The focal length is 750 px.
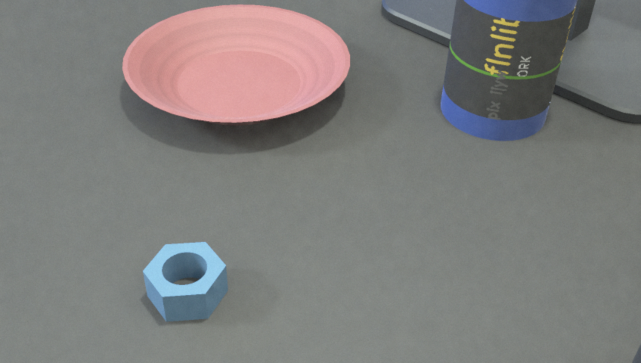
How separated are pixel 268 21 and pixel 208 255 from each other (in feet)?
0.74

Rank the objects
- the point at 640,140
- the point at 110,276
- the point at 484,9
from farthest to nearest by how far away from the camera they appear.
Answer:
the point at 640,140 > the point at 484,9 > the point at 110,276

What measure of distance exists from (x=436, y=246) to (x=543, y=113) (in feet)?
0.41

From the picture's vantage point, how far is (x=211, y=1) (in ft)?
1.88

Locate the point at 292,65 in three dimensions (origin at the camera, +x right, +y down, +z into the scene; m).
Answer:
(-0.018, -0.077, 0.495)

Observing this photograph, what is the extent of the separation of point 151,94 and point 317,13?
0.17 meters

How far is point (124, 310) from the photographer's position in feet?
1.11

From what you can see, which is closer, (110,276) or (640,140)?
(110,276)

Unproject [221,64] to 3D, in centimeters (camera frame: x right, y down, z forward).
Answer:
(-6.6, -7.7, 49.5)

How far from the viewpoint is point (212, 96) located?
0.47 metres

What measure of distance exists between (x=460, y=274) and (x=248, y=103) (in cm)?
17.6

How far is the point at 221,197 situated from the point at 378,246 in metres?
0.09

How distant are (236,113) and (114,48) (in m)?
0.12

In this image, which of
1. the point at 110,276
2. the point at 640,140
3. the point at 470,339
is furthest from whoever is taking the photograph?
the point at 640,140

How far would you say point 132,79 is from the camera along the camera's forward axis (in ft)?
1.47

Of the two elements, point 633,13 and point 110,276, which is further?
point 633,13

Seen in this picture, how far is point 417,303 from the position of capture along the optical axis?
0.35 meters

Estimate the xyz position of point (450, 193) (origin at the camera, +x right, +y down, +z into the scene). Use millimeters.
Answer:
(71, 6, 406)

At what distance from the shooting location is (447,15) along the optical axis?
1.780 feet

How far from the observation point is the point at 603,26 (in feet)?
1.76

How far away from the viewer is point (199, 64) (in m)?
0.49

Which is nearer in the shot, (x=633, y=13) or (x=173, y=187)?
(x=173, y=187)

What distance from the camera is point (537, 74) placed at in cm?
41.7
